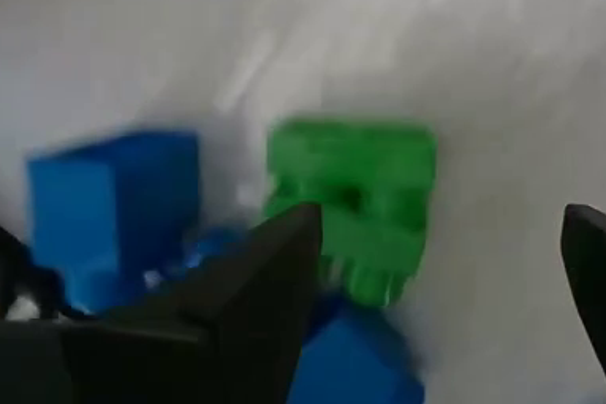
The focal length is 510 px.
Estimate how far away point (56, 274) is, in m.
0.232
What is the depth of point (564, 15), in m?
0.202
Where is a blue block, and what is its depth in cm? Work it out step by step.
Location: (113, 187)
Endpoints: (32, 219), (198, 209)
Size in pixels = sqrt((198 - 32)^2 + (219 - 209)^2) = 166 px
Physical size ≈ 6.0 cm
Depth = focal length * physical size / size in pixels = 510 * 6.0 / 166 = 18.4 cm
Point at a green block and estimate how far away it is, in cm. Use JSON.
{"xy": [352, 165], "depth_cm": 18.4}
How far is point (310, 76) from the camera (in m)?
0.212
